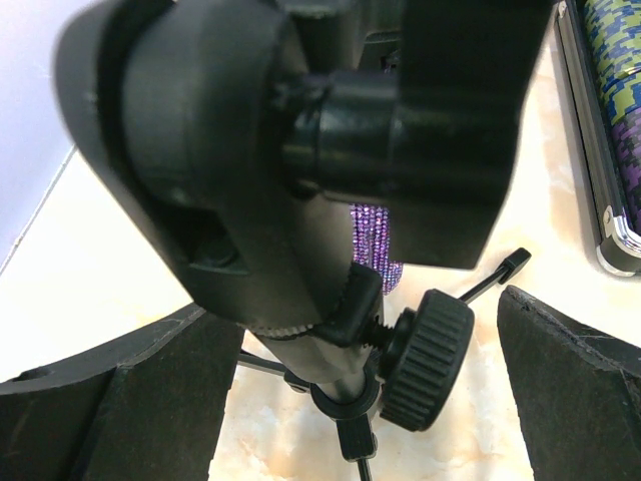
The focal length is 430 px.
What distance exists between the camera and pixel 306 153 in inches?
1.76

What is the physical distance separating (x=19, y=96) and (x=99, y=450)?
12.80 inches

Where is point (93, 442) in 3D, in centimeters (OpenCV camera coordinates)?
(-3.7, 3.3, 7.4)

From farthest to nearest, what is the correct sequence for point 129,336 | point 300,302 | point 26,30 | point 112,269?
point 26,30, point 112,269, point 129,336, point 300,302

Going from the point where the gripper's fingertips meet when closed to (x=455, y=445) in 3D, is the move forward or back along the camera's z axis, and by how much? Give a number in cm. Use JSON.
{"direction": "forward", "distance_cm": 3.9}

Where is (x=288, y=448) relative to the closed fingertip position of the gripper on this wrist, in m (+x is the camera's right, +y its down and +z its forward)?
(-0.030, 0.075, 0.051)

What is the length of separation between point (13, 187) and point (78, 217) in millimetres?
63

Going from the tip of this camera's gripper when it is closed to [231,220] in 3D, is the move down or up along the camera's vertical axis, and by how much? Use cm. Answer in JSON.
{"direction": "up", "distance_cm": 2.1}

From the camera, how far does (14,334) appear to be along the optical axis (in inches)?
9.96

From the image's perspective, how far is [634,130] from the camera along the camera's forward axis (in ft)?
0.671

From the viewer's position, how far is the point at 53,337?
248 millimetres

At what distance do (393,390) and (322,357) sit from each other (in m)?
0.029

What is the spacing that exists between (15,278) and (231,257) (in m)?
0.273

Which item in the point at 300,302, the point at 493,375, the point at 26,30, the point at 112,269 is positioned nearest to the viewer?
the point at 300,302

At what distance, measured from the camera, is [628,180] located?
0.663ft

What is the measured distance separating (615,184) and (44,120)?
0.373 m

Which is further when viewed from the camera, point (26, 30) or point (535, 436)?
point (26, 30)

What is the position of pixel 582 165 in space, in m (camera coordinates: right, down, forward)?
(0.158, -0.045, 0.244)

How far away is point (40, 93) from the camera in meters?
0.332

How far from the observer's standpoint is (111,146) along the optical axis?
4.4 centimetres

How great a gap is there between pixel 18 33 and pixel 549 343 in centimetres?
37.8

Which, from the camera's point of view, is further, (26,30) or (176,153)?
(26,30)

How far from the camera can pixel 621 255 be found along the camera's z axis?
0.187 metres

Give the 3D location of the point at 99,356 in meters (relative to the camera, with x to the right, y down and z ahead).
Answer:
(-0.044, 0.023, 0.091)

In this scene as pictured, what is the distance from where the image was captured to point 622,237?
0.183 m

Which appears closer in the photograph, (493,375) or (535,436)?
(535,436)

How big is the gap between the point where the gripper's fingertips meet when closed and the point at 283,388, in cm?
8.9
